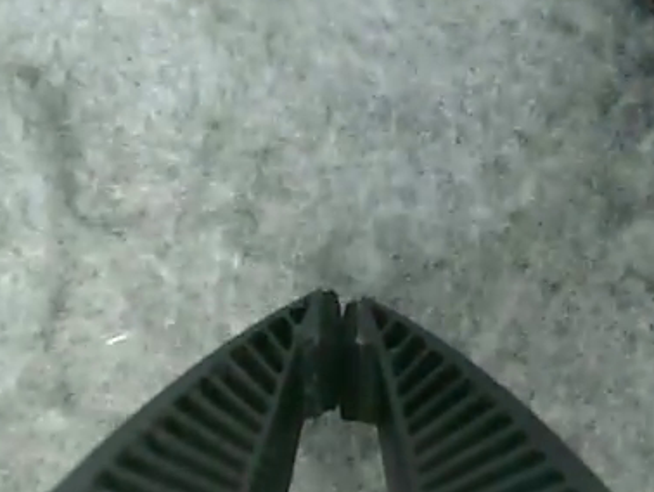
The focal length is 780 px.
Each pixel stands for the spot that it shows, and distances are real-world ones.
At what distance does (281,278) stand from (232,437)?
0.146 feet

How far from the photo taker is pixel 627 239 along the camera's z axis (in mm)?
139

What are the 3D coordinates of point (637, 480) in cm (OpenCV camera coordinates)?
(5.5, 4.2, 13.7)

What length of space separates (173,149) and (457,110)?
5.3 centimetres

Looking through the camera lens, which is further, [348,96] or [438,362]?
[348,96]

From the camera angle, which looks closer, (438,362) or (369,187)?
(438,362)

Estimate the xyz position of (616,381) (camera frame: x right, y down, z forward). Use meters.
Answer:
(0.052, 0.025, 0.138)

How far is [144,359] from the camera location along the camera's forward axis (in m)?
0.145

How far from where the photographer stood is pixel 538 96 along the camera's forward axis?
141 millimetres

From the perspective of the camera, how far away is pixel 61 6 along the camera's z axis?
148 millimetres

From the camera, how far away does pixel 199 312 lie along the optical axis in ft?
0.475

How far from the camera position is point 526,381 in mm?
140

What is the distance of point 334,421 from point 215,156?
0.052 meters

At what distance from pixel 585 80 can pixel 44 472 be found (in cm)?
12.0

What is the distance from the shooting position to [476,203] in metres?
0.141

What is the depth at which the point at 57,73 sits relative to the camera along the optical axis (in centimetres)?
14.8

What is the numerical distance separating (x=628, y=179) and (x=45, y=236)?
10.7 centimetres

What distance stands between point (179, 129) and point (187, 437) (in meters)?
0.063

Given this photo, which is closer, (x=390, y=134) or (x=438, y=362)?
(x=438, y=362)

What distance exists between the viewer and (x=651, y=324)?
13.8 cm

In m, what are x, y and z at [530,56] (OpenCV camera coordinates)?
(0.038, -0.035, 0.141)
